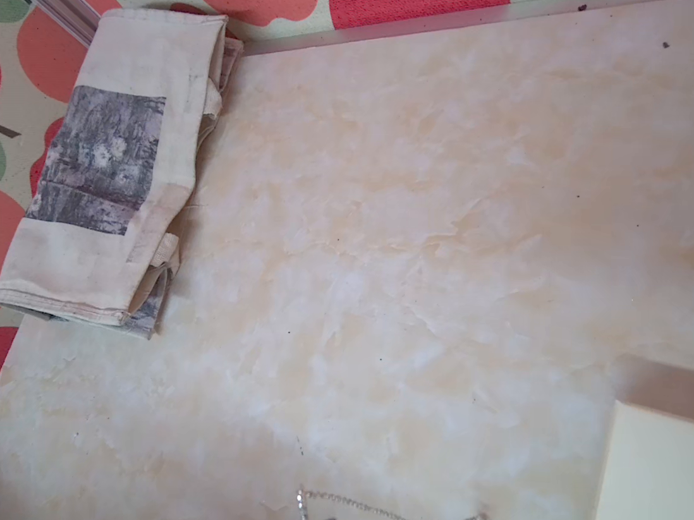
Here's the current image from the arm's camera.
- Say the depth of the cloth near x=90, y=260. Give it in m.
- 0.449 meters
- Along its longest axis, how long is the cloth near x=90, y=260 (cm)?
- 34.3 centimeters
